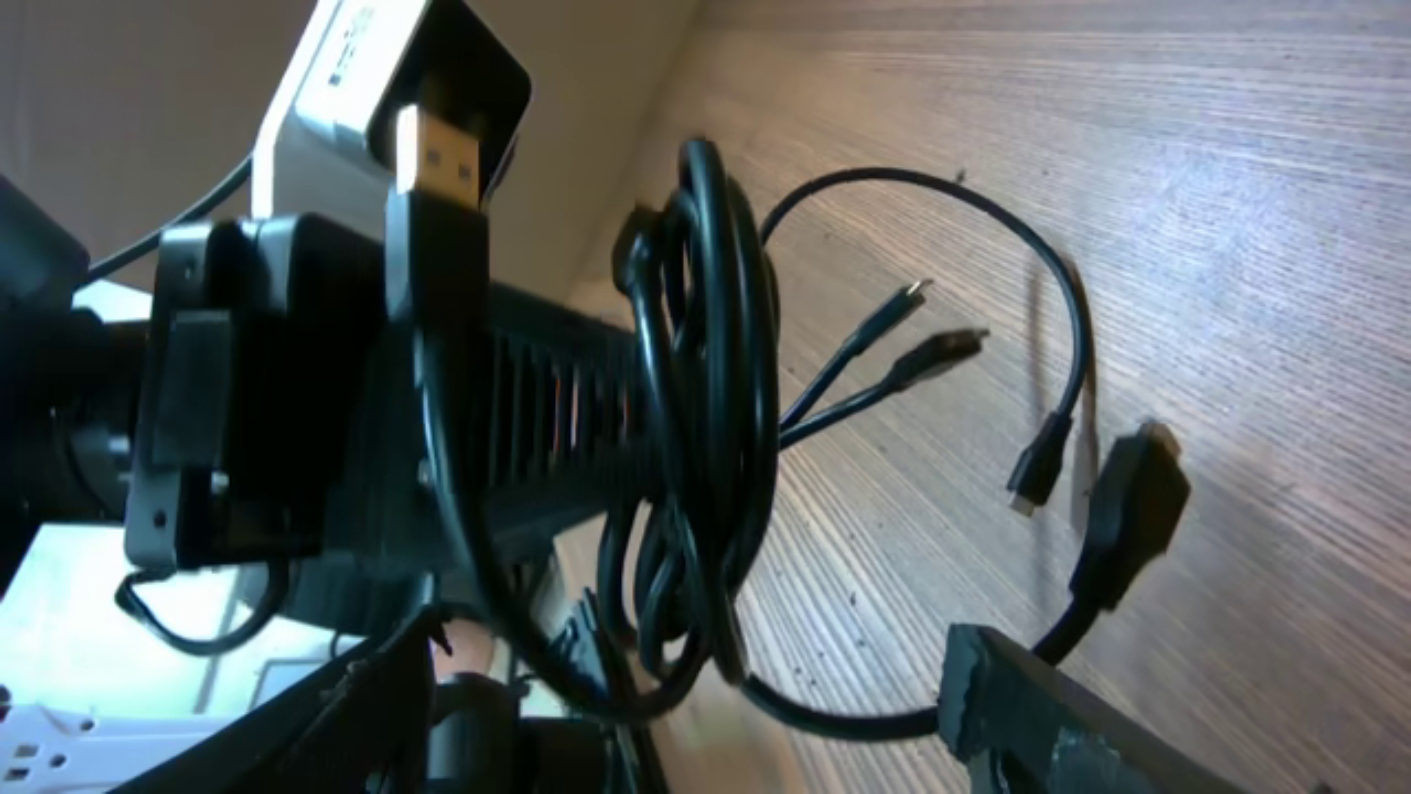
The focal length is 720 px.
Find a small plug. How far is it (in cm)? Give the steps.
Location: (1041, 459)
Opposite edges: (1017, 511), (1065, 414)
Apparent size = √((1065 - 1017)² + (511 - 414)²) = 108 px
True size ≈ 4.5 cm
Depth = focal length · true size / apparent size = 720 · 4.5 / 108 = 30.0 cm
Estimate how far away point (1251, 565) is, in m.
0.23
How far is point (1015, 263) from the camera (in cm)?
33.8
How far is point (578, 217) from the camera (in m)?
0.85
